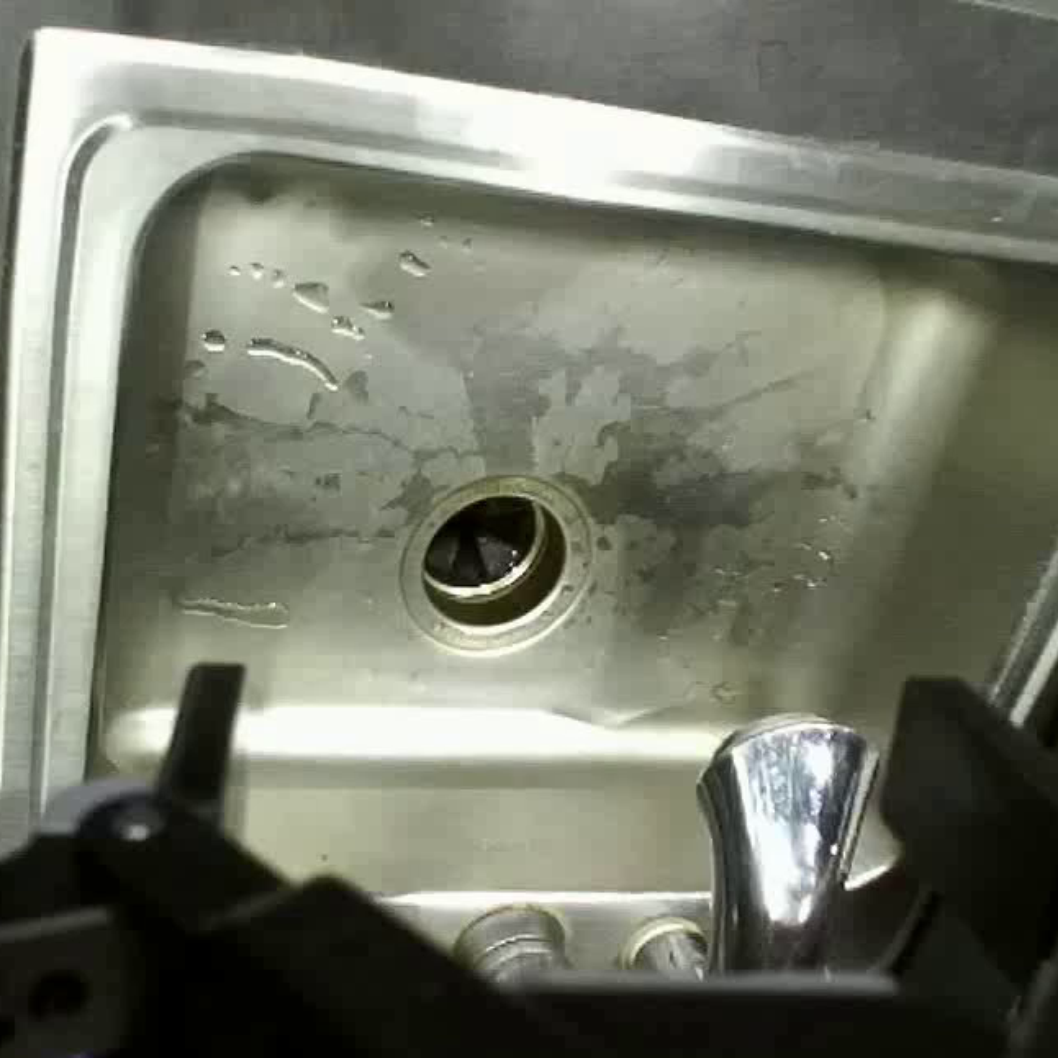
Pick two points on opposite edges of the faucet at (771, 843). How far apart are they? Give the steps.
True size ≈ 4.7 cm
Opposite edges: (711, 847), (858, 839)
Apparent size = √((858 - 711)² + (847 - 839)²) = 147 px
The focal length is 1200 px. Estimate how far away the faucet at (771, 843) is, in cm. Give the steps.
Distance = focal length · true size / apparent size = 1200 · 4.7 / 147 = 38.4 cm
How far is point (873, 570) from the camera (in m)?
0.724
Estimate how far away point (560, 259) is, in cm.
60.2
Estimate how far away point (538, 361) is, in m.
0.631
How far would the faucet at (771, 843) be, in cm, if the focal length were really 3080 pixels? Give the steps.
Distance = focal length · true size / apparent size = 3080 · 4.7 / 147 = 98.5 cm
